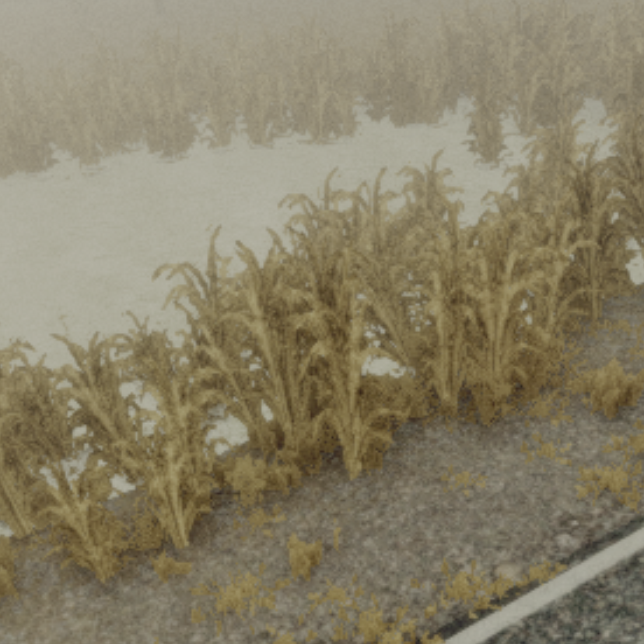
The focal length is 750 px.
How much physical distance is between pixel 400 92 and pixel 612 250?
10.2 metres

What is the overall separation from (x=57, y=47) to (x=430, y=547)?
1148 inches

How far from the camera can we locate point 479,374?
7.09m

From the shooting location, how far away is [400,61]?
17892 millimetres

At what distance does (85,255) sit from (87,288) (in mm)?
1592

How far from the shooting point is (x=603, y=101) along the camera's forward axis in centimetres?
1765

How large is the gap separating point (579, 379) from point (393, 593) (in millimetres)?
3351

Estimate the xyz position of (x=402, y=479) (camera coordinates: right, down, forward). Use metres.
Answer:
(0.74, 1.47, 6.69)

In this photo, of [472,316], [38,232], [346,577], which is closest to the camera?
[346,577]

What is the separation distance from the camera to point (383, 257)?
9618 mm

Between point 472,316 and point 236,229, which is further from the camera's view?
point 236,229

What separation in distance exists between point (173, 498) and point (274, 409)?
136 cm

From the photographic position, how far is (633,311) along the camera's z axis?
30.0 feet

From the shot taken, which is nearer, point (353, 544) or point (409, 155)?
point (353, 544)

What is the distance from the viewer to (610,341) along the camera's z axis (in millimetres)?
8539

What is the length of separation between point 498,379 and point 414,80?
39.1ft

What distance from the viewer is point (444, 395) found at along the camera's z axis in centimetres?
751

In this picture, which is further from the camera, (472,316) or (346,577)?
(472,316)

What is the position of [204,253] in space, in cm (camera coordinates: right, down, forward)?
(-215, -110, 1431)

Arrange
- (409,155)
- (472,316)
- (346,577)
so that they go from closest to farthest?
(346,577)
(472,316)
(409,155)

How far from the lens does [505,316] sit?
23.2ft

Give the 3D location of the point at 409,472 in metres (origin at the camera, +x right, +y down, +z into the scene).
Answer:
(0.81, 1.43, 6.77)
